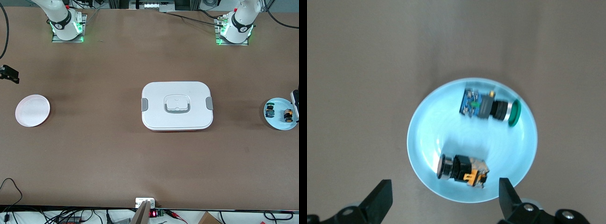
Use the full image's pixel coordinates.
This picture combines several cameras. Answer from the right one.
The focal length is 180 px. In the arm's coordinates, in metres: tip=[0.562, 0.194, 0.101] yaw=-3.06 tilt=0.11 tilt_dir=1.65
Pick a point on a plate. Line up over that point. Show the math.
Plate: pixel (442, 135)
Going straight down, the gripper lands at: (451, 140)
Gap right in the picture ≈ -0.012 m
Gap up in the picture ≈ 0.009 m
Picture right, in the arm's axes = (cos(yaw), sin(yaw)) = (cos(-3.06), sin(-3.06)) = (-0.997, -0.082)
Picture up, in the arm's axes = (-sin(yaw), cos(yaw)) = (0.082, -0.997)
Move = gap right × picture right + gap up × picture up = -0.012 × (-0.997, -0.082) + 0.009 × (0.082, -0.997) = (0.013, -0.008) m
New position = tip + move = (0.562, 0.194) + (0.013, -0.008) = (0.575, 0.186) m
Length of the move = √(0.013² + (-0.008)²) = 0.015 m
Already lined up (within 0.02 m)? 0.015 < 0.02, so yes
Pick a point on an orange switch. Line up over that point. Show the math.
Orange switch: pixel (462, 169)
Going straight down, the gripper lands at: (451, 140)
Gap right in the picture ≈ 0.016 m
Gap up in the picture ≈ -0.028 m
Picture right, in the arm's axes = (cos(yaw), sin(yaw)) = (cos(-3.06), sin(-3.06)) = (-0.997, -0.082)
Picture up, in the arm's axes = (-sin(yaw), cos(yaw)) = (0.082, -0.997)
Move = gap right × picture right + gap up × picture up = 0.016 × (-0.997, -0.082) + (-0.028) × (0.082, -0.997) = (-0.018, 0.027) m
New position = tip + move = (0.562, 0.194) + (-0.018, 0.027) = (0.544, 0.221) m
Length of the move = √((-0.018)² + 0.027²) = 0.032 m
Already lined up (within 0.02 m)? 0.032 ≥ 0.02, so no
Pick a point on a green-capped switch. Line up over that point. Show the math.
Green-capped switch: pixel (490, 107)
Going straight down, the gripper lands at: (451, 140)
Gap right in the picture ≈ 0.054 m
Gap up in the picture ≈ 0.055 m
Picture right, in the arm's axes = (cos(yaw), sin(yaw)) = (cos(-3.06), sin(-3.06)) = (-0.997, -0.082)
Picture up, in the arm's axes = (-sin(yaw), cos(yaw)) = (0.082, -0.997)
Move = gap right × picture right + gap up × picture up = 0.054 × (-0.997, -0.082) + 0.055 × (0.082, -0.997) = (-0.049, -0.059) m
New position = tip + move = (0.562, 0.194) + (-0.049, -0.059) = (0.513, 0.135) m
Length of the move = √((-0.049)² + (-0.059)²) = 0.077 m
Already lined up (within 0.02 m)? 0.077 ≥ 0.02, so no
